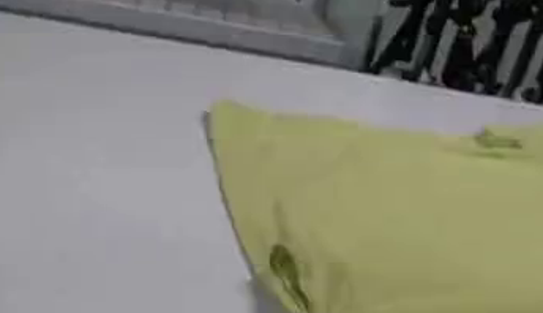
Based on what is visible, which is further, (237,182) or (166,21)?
(166,21)

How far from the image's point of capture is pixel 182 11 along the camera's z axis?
3.473 feet

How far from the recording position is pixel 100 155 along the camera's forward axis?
337 millimetres

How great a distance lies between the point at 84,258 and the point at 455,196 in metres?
0.252

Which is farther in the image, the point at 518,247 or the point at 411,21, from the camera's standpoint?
the point at 411,21

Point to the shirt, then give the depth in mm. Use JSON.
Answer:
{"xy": [488, 244], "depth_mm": 317}

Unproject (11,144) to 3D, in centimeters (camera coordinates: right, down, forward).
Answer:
(-16.1, -0.7, 32.8)

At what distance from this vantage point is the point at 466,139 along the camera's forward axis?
50.3 centimetres

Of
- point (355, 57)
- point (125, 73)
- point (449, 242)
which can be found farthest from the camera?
point (355, 57)

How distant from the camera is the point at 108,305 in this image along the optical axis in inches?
8.58

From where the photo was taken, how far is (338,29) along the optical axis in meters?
1.134

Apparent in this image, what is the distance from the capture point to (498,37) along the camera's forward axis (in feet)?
4.067

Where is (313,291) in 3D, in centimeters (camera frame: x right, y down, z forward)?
(2.0, 6.5, 24.5)

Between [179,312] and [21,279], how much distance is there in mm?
70

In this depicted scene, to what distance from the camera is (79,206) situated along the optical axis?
11.08 inches

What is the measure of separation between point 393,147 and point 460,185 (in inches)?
2.57

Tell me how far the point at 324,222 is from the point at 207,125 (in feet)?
0.494

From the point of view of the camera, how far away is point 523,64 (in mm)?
1287
